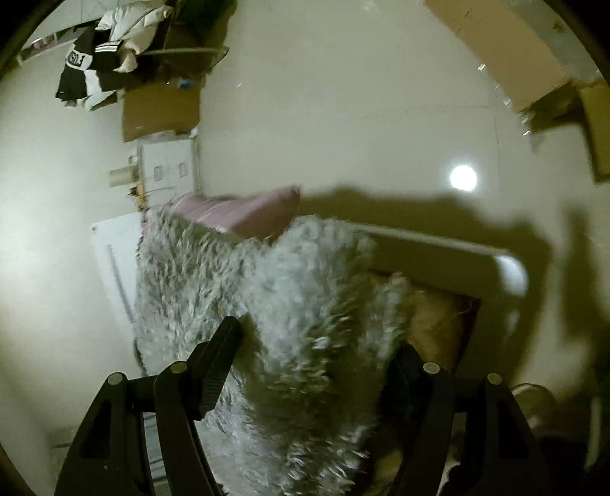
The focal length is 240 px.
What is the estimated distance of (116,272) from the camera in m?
1.397

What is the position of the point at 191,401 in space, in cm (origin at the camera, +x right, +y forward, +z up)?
(-3.7, 6.2, -4.6)

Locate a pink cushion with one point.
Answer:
(248,214)

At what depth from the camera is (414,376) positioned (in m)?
0.067

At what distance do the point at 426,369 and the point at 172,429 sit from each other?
0.266ft

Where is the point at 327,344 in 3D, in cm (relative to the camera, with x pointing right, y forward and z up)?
(0.9, 8.4, -3.0)

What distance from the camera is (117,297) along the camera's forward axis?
4.631ft

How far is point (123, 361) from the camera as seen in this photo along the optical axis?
1.472 m

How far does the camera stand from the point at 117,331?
1.432 m

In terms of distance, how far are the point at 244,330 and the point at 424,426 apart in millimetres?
86

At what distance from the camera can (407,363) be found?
0.240ft

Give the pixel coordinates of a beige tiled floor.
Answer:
[343,95]

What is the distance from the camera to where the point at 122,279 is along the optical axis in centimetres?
142.9
